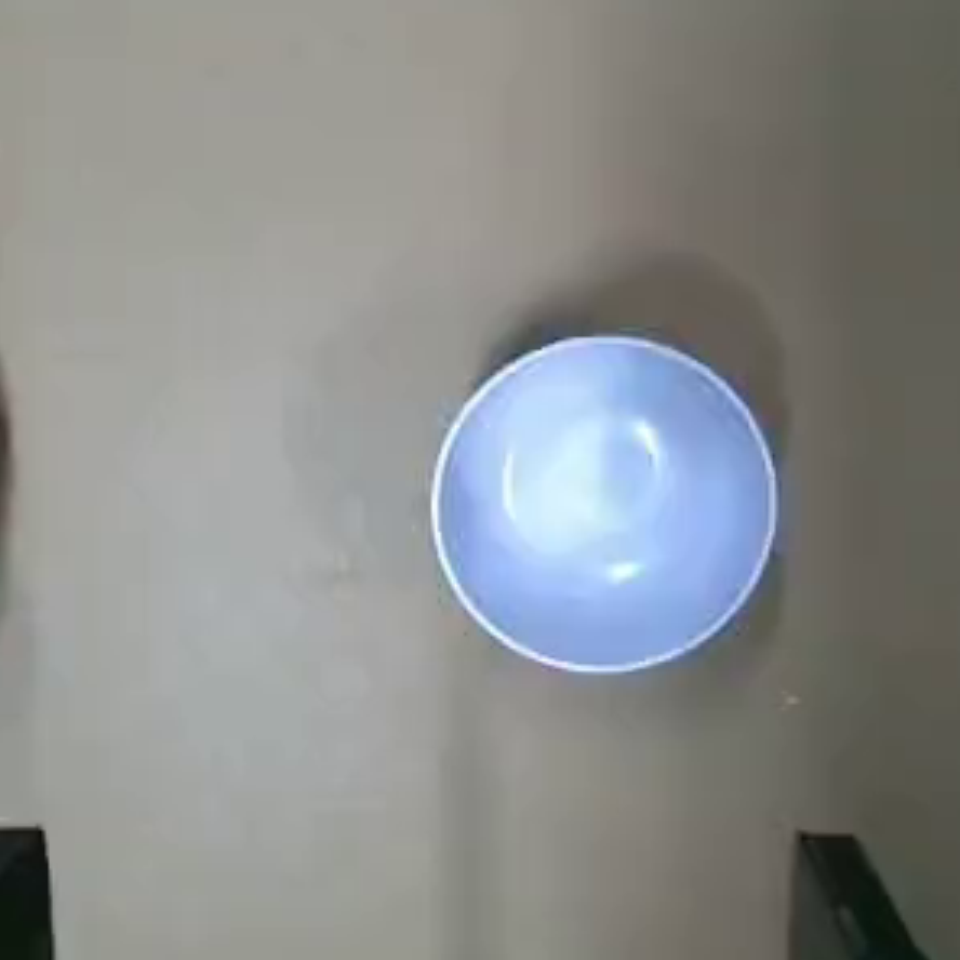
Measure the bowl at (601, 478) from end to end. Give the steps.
True size ≈ 13.7 cm
Endpoints: (432, 505), (776, 505)
Size in pixels = 776 − 432 = 344 px
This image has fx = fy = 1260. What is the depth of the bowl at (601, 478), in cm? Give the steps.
Distance from the camera = focal length × true size ÷ size in pixels = 1260 × 13.7 ÷ 344 = 50.2 cm
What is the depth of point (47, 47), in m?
0.511
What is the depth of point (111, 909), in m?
0.580
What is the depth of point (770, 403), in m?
0.534
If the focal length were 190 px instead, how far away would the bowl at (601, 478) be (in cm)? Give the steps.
Distance from the camera = focal length × true size ÷ size in pixels = 190 × 13.7 ÷ 344 = 7.6 cm
